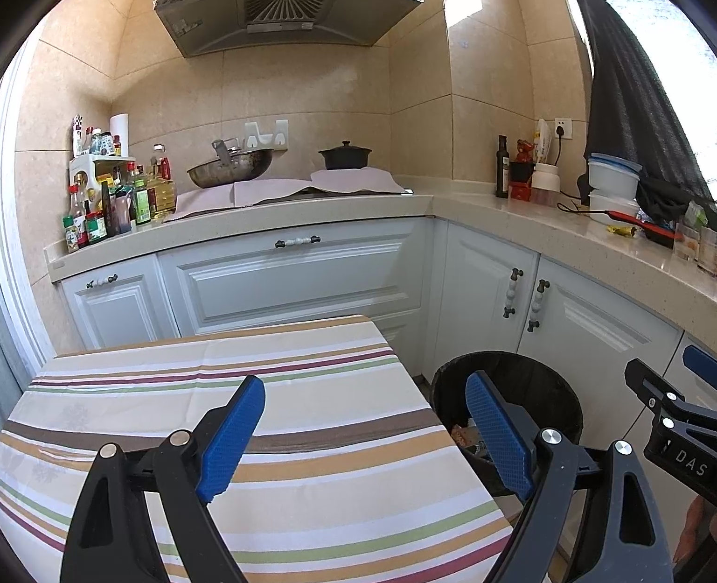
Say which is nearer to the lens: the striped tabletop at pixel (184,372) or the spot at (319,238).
The striped tabletop at pixel (184,372).
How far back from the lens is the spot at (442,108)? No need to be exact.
83 centimeters.
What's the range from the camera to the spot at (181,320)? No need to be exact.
71 centimeters.
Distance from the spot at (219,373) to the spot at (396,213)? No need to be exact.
62 centimeters.
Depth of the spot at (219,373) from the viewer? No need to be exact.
37 centimeters.
